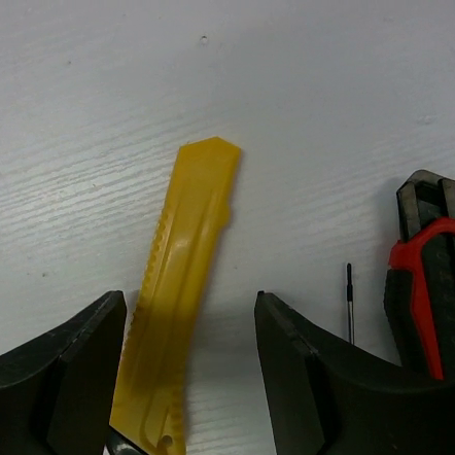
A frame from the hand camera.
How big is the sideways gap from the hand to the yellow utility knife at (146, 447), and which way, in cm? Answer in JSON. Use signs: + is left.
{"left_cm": 1.5}
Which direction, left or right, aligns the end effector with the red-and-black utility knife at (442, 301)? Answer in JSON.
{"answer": "right"}
